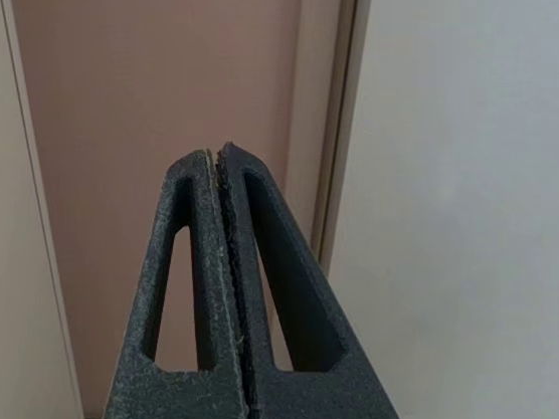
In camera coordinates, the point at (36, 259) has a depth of 55.4 centimeters.
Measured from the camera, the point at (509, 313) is 78.4 centimeters away.
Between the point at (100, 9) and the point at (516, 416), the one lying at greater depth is the point at (516, 416).
